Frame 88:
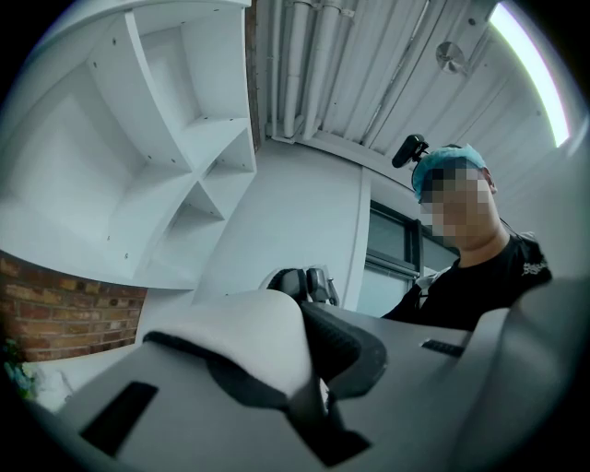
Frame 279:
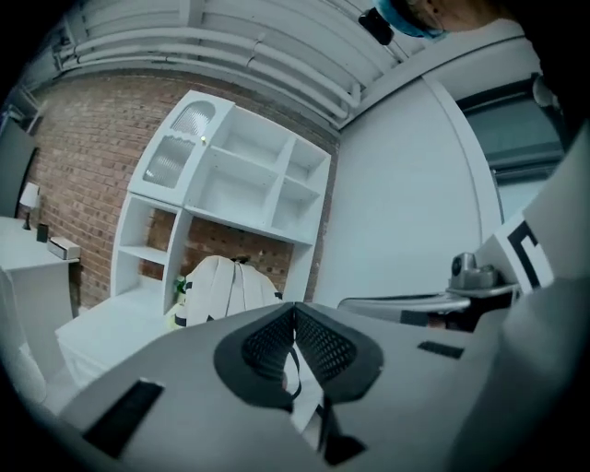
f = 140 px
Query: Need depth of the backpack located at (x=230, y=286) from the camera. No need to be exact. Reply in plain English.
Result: Roughly 44cm.
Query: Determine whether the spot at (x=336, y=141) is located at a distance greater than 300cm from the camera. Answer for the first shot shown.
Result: no
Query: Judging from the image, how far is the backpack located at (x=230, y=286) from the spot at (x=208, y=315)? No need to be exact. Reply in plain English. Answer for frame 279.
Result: About 13cm.
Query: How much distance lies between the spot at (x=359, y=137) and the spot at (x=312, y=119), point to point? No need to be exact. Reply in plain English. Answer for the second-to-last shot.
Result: Somewhere around 67cm.
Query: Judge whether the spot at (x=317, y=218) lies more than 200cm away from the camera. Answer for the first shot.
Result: no
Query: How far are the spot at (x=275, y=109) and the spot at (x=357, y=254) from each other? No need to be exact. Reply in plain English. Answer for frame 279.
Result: roughly 144cm
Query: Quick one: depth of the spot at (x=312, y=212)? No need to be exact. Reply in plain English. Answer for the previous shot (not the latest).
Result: Somewhere near 101cm.
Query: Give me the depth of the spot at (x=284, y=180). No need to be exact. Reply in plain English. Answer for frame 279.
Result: 75cm or so.
